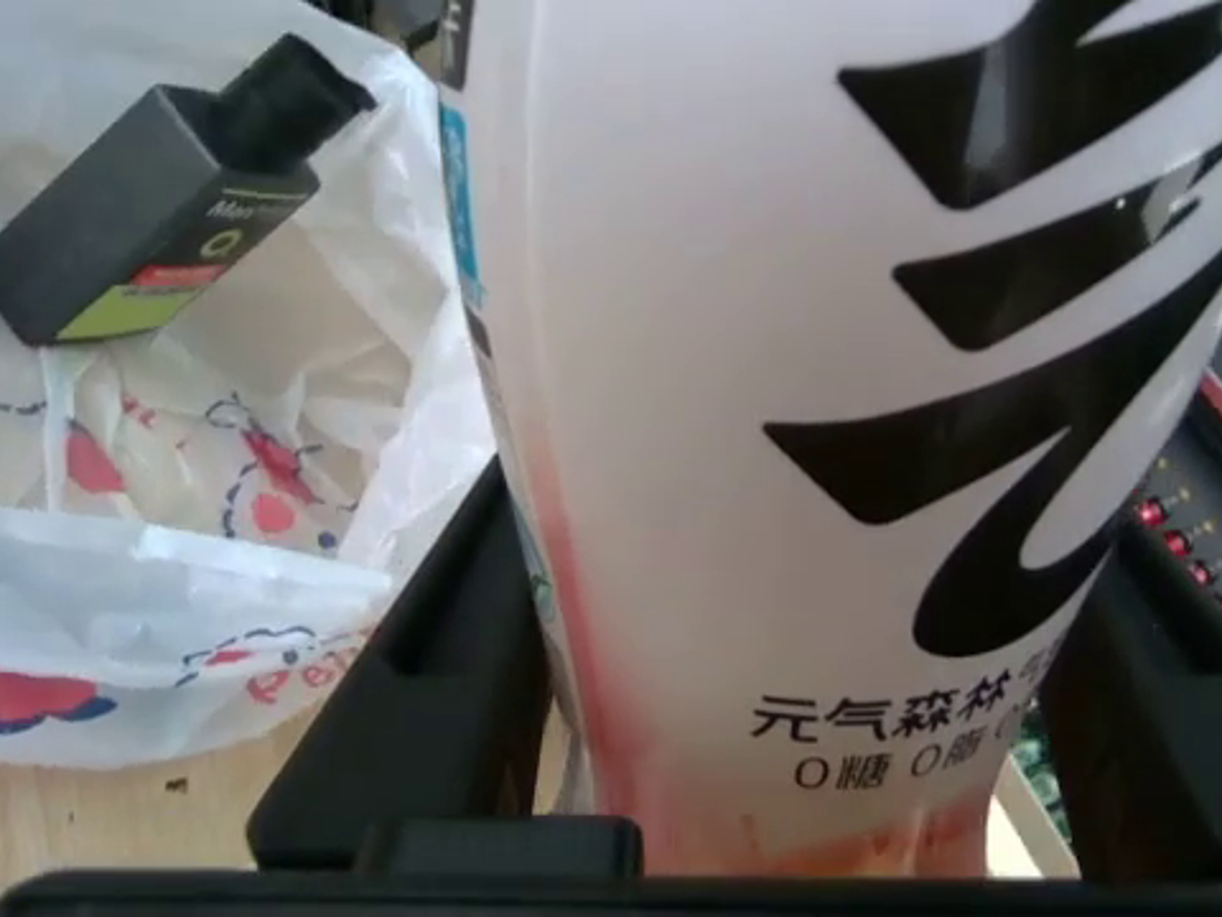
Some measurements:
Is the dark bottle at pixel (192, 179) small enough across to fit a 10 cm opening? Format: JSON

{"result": true}

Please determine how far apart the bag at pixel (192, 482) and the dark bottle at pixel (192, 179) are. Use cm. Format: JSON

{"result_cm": 11.6}

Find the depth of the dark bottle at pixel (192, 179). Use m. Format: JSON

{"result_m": 0.273}

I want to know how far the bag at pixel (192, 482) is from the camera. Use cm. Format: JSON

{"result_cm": 32.0}

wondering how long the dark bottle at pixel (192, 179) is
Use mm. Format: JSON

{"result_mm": 148}

